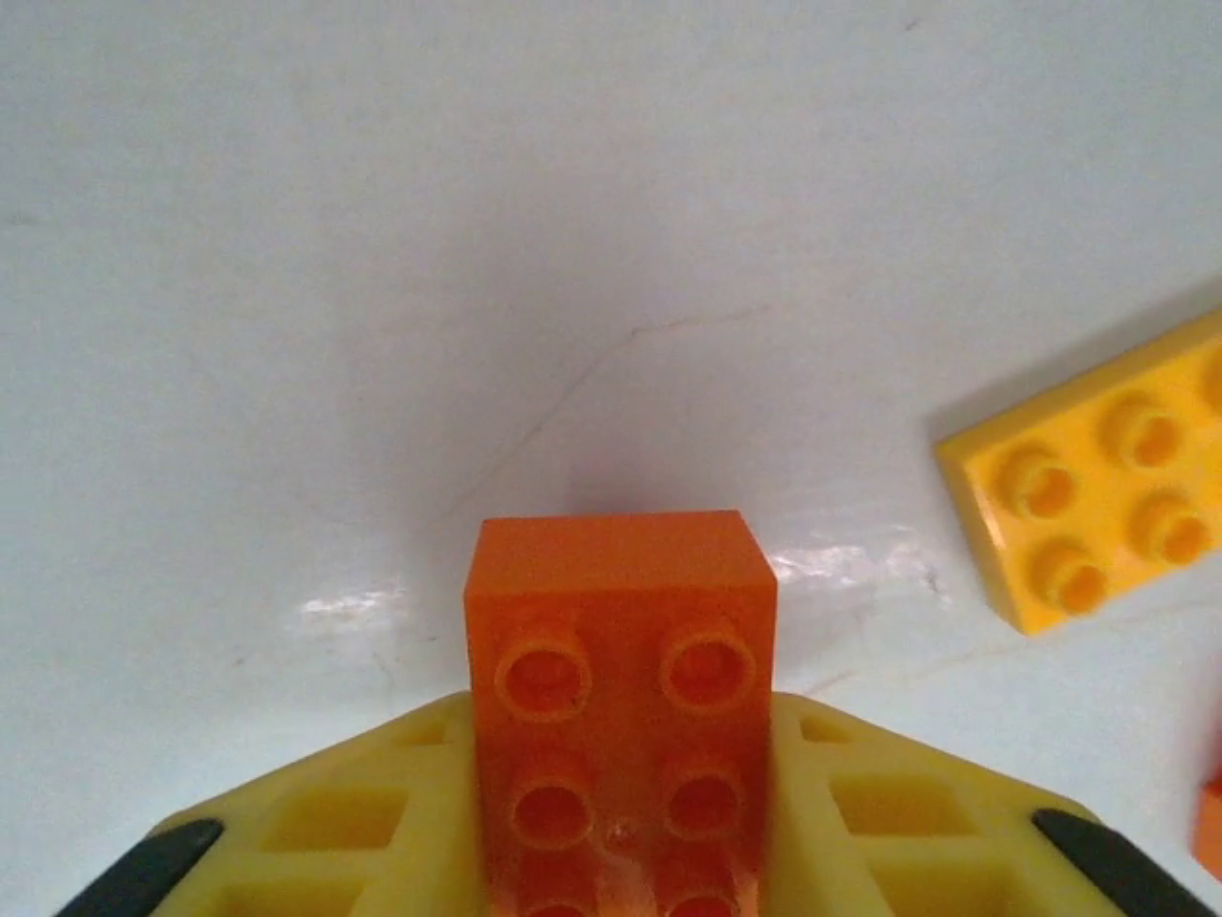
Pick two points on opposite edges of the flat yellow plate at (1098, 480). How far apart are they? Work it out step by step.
Physical span: about 3.1 cm
Edges: (1070, 380), (1163, 573)
Apparent span = sqrt((1163 - 1070)^2 + (573 - 380)^2) = 214 px
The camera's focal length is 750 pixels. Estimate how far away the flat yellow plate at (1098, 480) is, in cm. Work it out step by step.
Distance = focal length * physical span / apparent span = 750 * 3.1 / 214 = 10.9 cm
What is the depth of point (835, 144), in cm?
10.2
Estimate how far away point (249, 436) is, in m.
0.106
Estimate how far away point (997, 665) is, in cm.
12.4
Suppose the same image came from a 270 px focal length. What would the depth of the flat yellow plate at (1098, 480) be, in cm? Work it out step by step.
Distance = focal length * physical span / apparent span = 270 * 3.1 / 214 = 3.9 cm
